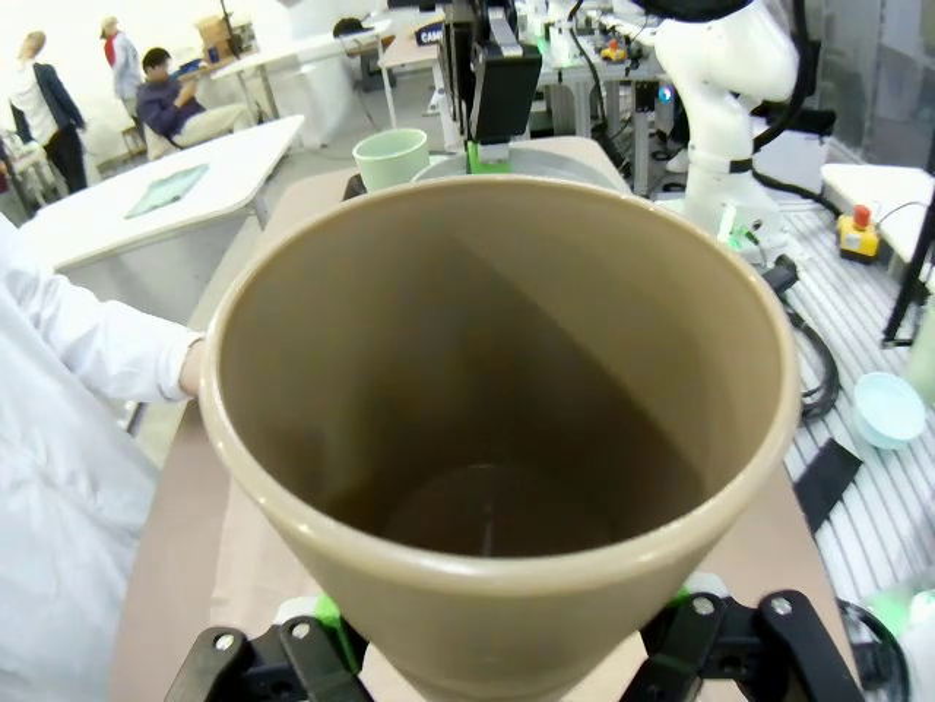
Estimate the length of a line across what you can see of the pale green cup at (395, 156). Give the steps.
Actual span ~ 8.1 cm
Edge pixels: (358, 167), (427, 148)
Span in the image = sqrt((427 - 358)**2 + (167 - 148)**2) = 72 px
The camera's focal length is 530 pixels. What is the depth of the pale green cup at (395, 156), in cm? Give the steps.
Depth = focal length * actual span / span in the image = 530 * 8.1 / 72 = 59.6 cm
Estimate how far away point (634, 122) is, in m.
2.096
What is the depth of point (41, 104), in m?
2.650
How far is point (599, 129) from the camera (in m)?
2.411
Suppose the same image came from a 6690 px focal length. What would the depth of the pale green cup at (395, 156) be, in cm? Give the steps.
Depth = focal length * actual span / span in the image = 6690 * 8.1 / 72 = 752.6 cm
